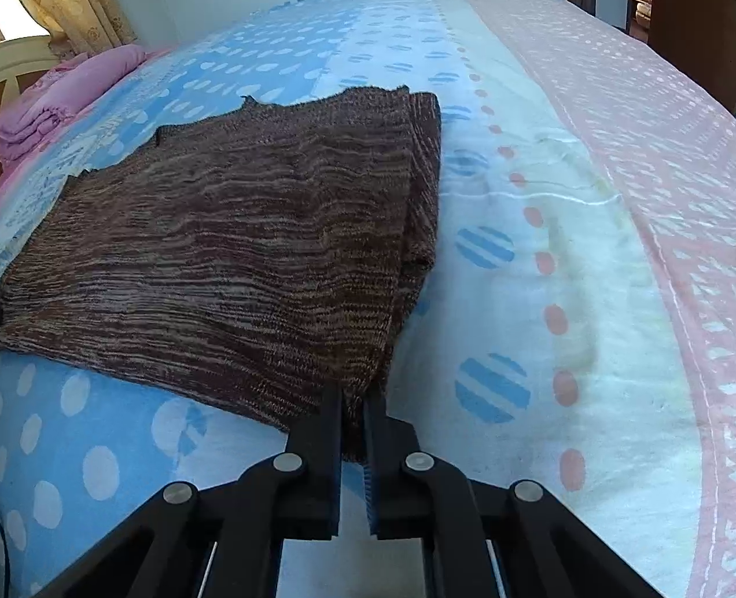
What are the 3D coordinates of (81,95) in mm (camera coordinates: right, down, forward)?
(-869, -633, 684)

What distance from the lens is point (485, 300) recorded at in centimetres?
14.9

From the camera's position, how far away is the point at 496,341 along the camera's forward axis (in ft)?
0.452

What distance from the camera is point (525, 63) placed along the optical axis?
0.303m

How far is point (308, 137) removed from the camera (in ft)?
0.743

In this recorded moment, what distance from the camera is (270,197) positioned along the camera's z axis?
0.645 ft

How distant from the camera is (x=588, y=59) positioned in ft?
1.022

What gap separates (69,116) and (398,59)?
99.4cm

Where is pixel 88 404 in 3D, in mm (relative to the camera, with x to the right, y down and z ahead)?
(-156, 60, 147)

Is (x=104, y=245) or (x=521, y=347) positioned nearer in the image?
(x=521, y=347)

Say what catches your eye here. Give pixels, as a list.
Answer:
- pink patterned band (662,191)
- cable (4,547)

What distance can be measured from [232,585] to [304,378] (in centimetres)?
9.4

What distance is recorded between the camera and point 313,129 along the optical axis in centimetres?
23.1

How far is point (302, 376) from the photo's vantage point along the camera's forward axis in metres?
0.134

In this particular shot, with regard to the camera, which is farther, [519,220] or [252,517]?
[519,220]

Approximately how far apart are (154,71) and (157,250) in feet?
2.644
